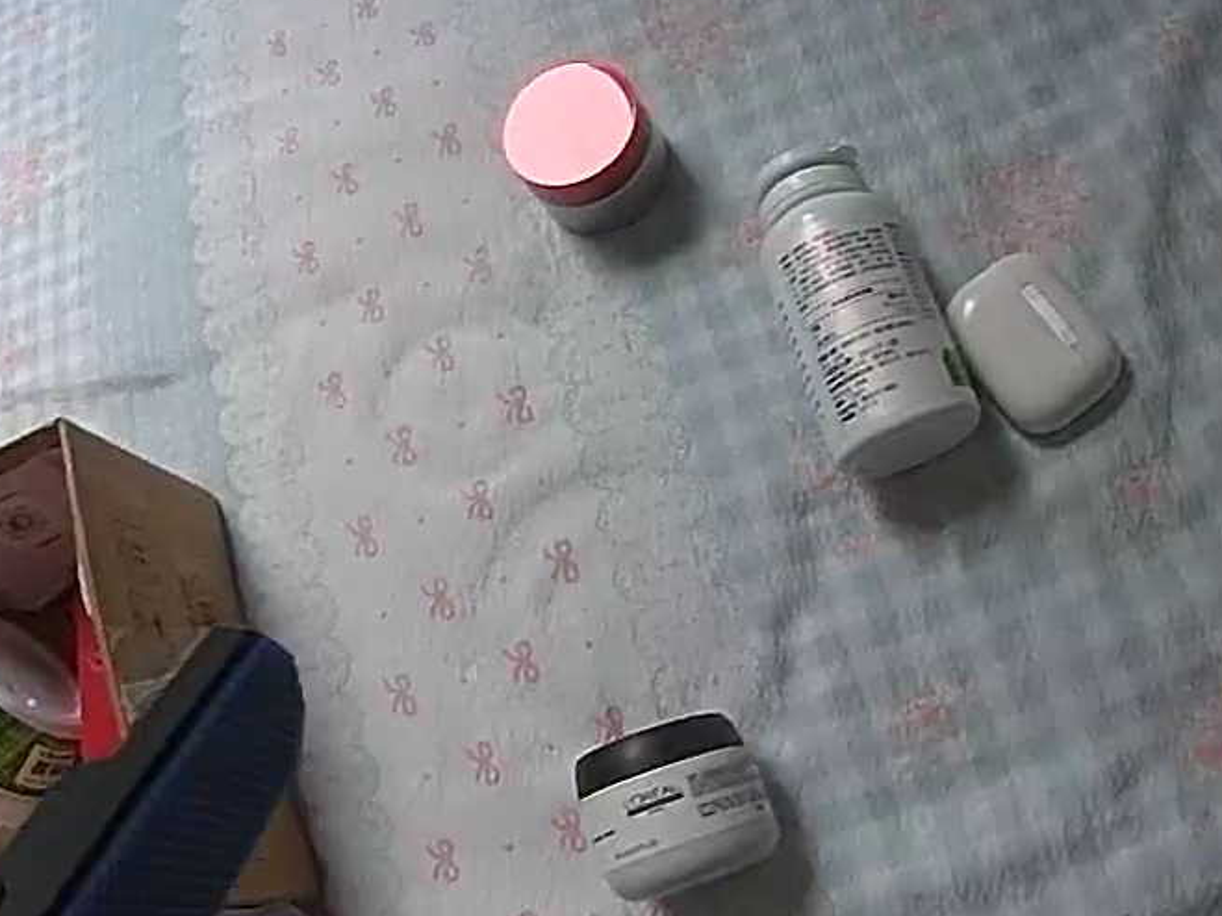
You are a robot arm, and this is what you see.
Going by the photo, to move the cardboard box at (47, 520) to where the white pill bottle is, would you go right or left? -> right
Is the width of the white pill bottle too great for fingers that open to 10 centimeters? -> no
